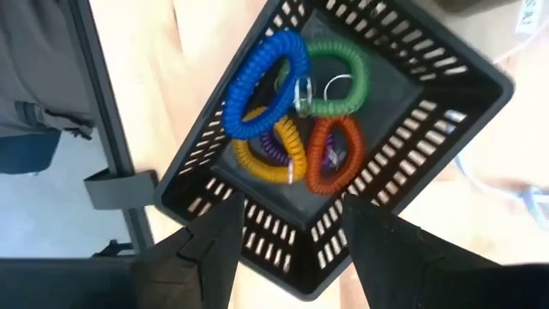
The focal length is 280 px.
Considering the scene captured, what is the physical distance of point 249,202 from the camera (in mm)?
200

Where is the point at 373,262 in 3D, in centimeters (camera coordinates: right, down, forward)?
(3.0, 3.1, 8.2)

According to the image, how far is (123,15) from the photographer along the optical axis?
0.183 metres

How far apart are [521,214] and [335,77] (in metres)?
0.162

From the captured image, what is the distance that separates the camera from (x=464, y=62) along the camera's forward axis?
0.413 ft

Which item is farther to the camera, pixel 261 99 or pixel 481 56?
pixel 261 99

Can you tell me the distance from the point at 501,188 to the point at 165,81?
0.799 feet

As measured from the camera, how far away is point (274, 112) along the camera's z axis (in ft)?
0.506

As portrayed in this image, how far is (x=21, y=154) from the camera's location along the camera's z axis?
550 millimetres

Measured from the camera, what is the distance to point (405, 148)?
6.38 inches

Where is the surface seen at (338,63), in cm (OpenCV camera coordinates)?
(4.1, -5.8, 17.5)

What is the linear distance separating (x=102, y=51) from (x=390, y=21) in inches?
7.28

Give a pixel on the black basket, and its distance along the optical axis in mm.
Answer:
(429, 112), 158 mm

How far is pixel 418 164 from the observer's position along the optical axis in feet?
0.482

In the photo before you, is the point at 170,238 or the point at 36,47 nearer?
the point at 170,238

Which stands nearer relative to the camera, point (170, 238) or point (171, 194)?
point (170, 238)

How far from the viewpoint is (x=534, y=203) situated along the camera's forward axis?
0.620 ft
